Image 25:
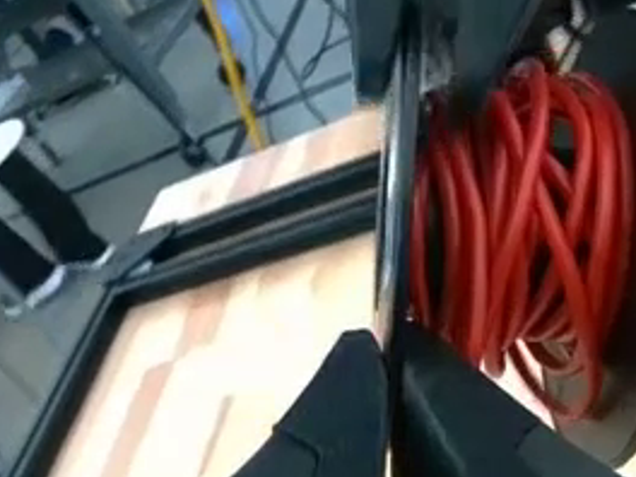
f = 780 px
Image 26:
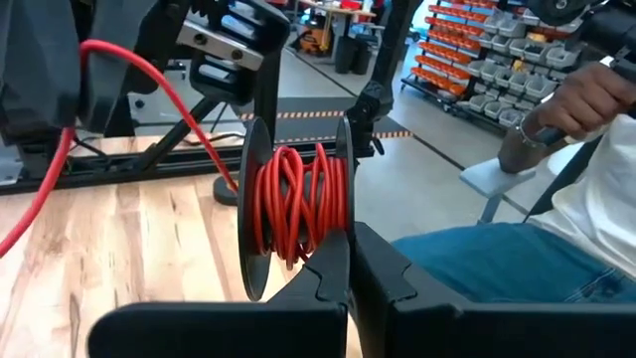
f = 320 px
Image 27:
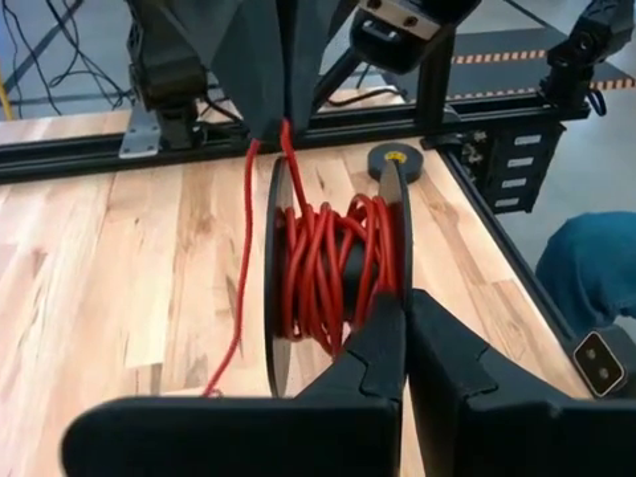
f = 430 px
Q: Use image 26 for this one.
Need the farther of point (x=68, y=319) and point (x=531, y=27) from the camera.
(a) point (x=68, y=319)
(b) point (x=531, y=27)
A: (b) point (x=531, y=27)
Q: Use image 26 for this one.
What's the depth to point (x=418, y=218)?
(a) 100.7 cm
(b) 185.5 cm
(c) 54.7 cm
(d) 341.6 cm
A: (b) 185.5 cm
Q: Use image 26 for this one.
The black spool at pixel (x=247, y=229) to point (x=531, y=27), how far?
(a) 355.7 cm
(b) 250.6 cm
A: (a) 355.7 cm
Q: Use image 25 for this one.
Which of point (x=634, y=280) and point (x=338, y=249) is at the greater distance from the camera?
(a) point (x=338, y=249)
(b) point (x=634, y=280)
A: (a) point (x=338, y=249)
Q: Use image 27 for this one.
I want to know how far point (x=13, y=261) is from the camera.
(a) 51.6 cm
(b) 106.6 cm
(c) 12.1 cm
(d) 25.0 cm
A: (a) 51.6 cm
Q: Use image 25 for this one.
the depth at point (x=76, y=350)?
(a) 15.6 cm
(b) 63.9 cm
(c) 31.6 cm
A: (b) 63.9 cm
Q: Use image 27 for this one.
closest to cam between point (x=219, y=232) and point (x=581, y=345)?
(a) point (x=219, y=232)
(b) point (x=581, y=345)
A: (b) point (x=581, y=345)
